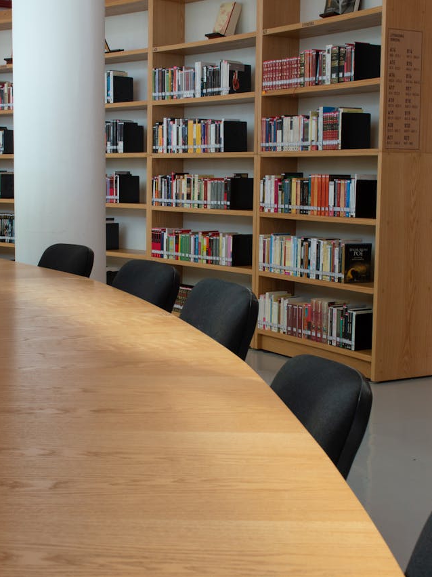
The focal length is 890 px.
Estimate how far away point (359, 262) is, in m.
5.363
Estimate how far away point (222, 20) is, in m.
6.320
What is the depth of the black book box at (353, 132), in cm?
533.2
